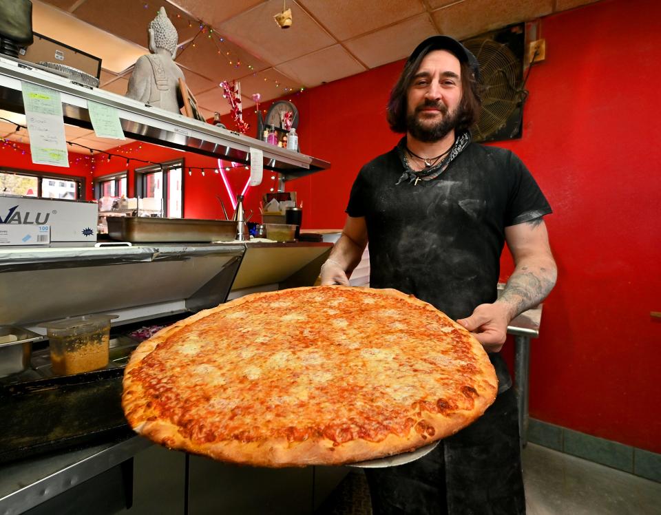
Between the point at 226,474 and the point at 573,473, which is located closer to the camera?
the point at 226,474

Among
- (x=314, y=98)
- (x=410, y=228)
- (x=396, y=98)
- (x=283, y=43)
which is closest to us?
(x=410, y=228)

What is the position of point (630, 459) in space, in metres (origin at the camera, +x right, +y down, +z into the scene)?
(2.10, 1.41, 2.37)

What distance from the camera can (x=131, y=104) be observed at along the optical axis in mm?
1350

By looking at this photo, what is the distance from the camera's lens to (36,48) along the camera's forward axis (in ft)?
4.39

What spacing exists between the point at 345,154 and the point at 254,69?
52.8 inches

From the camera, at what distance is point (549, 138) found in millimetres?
2666

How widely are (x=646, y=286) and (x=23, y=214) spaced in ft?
11.2

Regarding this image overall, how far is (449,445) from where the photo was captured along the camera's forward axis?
3.96 ft

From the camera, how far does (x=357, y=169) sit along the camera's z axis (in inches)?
145

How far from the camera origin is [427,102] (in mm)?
1391

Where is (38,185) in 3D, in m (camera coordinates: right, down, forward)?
(-7.29, -1.80, 8.45)

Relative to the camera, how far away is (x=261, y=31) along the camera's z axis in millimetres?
2994

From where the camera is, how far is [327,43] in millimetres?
3119

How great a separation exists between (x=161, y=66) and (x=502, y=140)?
101 inches

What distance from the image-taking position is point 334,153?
3.89 m

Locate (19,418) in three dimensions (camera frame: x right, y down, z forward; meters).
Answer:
(-0.85, 0.44, 0.92)

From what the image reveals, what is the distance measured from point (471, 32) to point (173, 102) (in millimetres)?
2576

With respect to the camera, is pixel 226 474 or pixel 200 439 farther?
pixel 226 474

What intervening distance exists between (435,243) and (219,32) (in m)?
2.96

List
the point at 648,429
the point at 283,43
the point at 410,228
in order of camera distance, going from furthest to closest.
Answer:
1. the point at 283,43
2. the point at 648,429
3. the point at 410,228

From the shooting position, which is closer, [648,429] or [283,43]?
[648,429]

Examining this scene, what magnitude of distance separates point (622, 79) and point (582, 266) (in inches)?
52.9
